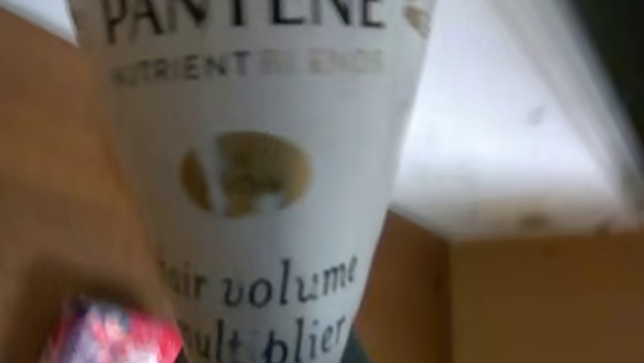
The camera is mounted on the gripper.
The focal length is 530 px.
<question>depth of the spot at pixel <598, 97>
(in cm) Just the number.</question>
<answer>56.9</answer>
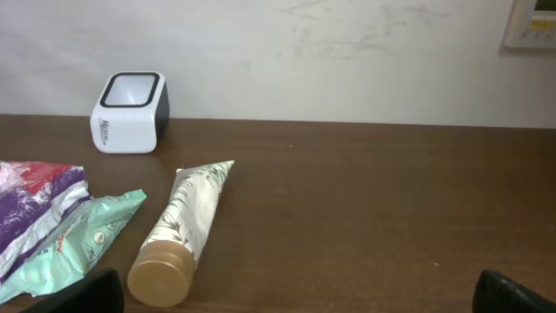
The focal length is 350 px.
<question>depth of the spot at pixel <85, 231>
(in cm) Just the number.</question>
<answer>31.7</answer>
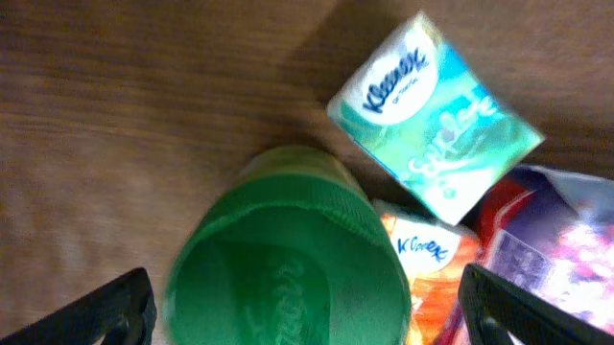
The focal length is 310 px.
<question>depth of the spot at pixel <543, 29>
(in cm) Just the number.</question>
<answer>14.4</answer>
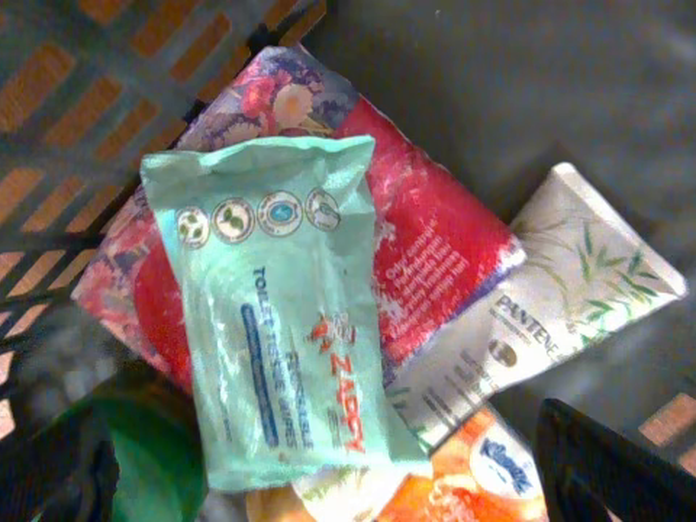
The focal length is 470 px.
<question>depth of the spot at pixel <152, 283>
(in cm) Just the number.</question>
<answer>17.7</answer>
